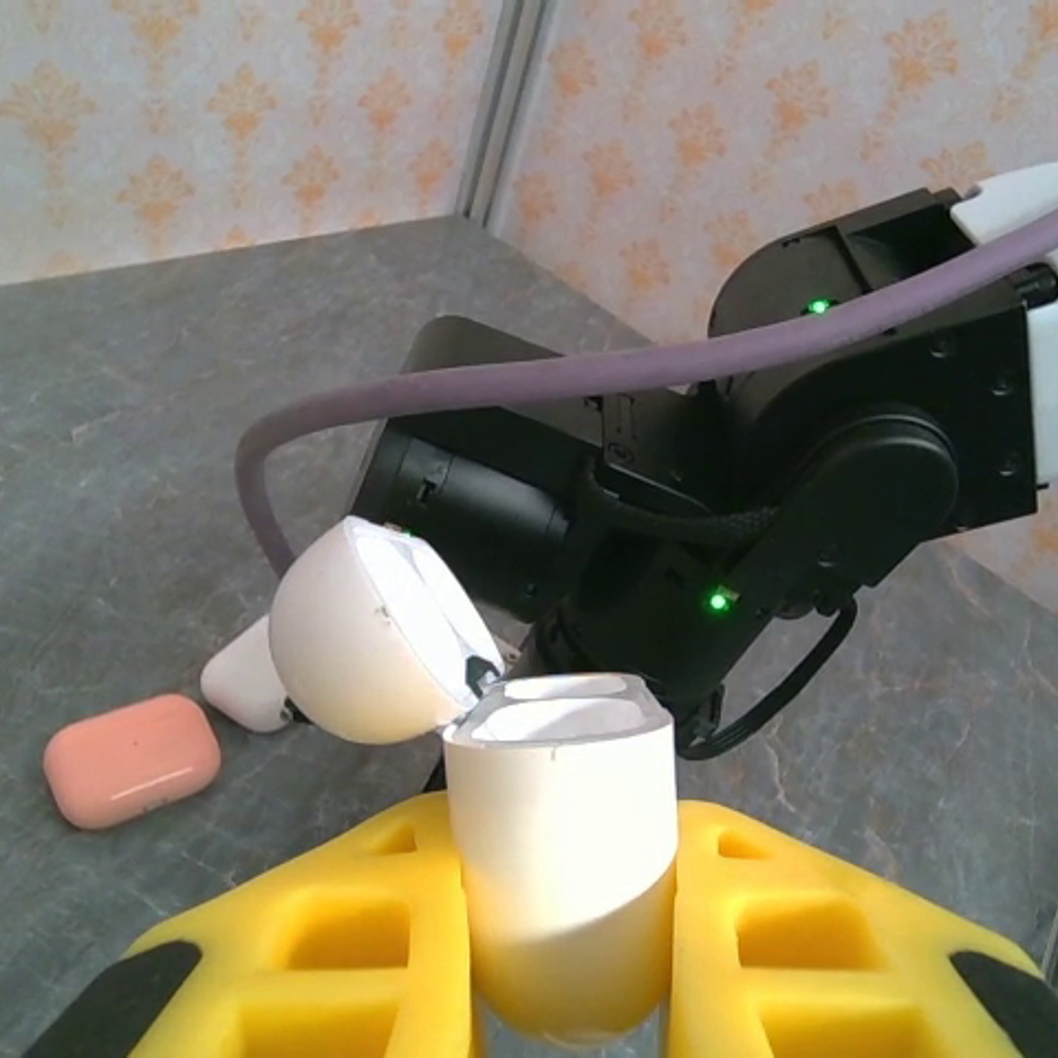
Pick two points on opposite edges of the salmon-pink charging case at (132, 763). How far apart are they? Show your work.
True size ≈ 4.2 cm
Edge pixels: (115, 711), (148, 809)
Size in the image = √((148 − 115)² + (809 − 711)²) = 103 px
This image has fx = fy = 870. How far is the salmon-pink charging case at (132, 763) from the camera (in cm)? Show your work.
Distance from the camera = focal length × true size ÷ size in the image = 870 × 4.2 ÷ 103 = 35.5 cm
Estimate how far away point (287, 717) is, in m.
0.377
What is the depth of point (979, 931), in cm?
7.0
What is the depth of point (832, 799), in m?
0.452
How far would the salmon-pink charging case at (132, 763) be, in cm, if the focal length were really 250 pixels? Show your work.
Distance from the camera = focal length × true size ÷ size in the image = 250 × 4.2 ÷ 103 = 10.2 cm
